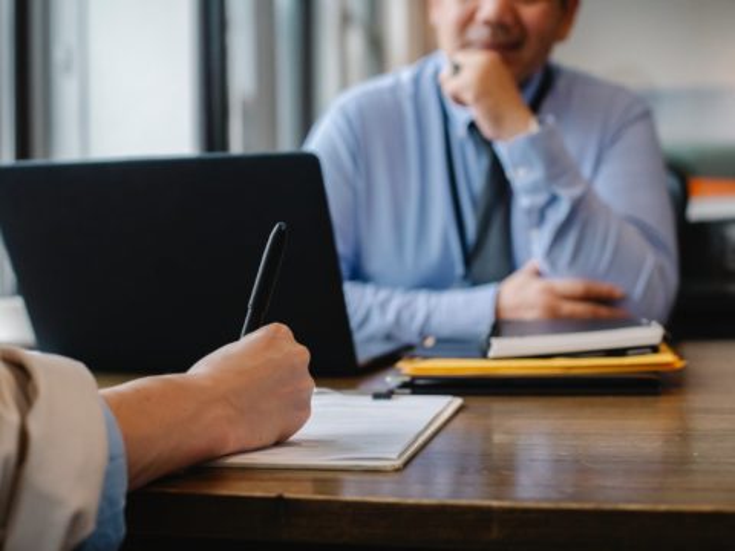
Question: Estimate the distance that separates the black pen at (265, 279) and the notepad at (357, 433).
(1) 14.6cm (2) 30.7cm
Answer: (1) 14.6cm

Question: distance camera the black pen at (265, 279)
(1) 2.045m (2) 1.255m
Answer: (2) 1.255m

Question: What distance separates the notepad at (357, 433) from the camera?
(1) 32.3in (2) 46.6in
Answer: (2) 46.6in

